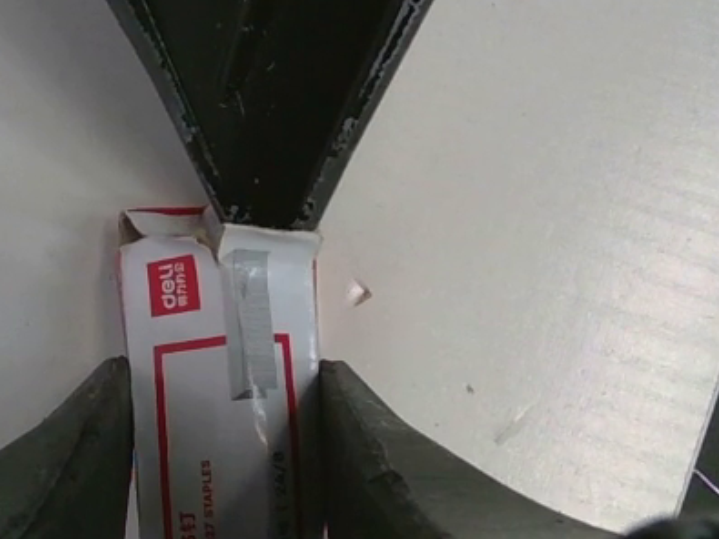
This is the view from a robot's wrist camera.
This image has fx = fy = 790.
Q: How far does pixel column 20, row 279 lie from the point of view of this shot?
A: 15.6 cm.
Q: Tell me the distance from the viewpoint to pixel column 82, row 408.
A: 11.0 cm.
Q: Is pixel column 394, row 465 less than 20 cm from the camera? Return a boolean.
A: True
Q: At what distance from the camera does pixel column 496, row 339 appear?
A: 15.9 cm.
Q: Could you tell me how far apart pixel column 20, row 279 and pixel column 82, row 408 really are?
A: 5.8 cm.
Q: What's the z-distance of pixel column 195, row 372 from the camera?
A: 13.1 cm.
